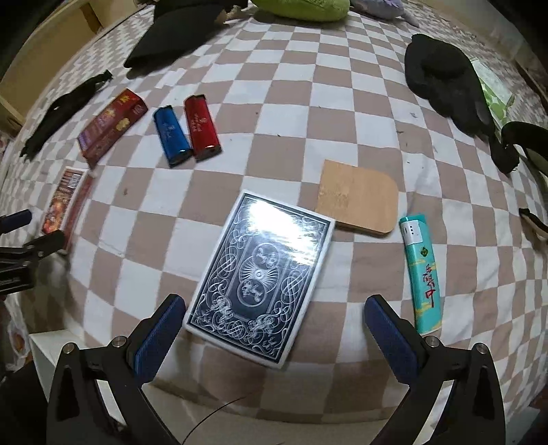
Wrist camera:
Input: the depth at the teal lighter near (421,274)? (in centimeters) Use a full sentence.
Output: Along the camera's viewing axis, the teal lighter near (421,274) is 10.9 cm out.
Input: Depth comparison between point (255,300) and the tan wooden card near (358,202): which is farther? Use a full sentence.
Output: Checking point (255,300) against the tan wooden card near (358,202), the farther from the camera turns out to be the tan wooden card near (358,202).
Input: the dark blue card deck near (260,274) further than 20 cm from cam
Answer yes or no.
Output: No.
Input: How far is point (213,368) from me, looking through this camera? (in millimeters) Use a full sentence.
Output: From the viewpoint of this photo, point (213,368) is 105 mm away.
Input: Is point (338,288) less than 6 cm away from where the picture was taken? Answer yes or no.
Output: No.
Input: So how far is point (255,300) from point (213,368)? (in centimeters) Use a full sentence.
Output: The estimated distance from point (213,368) to point (255,300) is 5.5 cm.
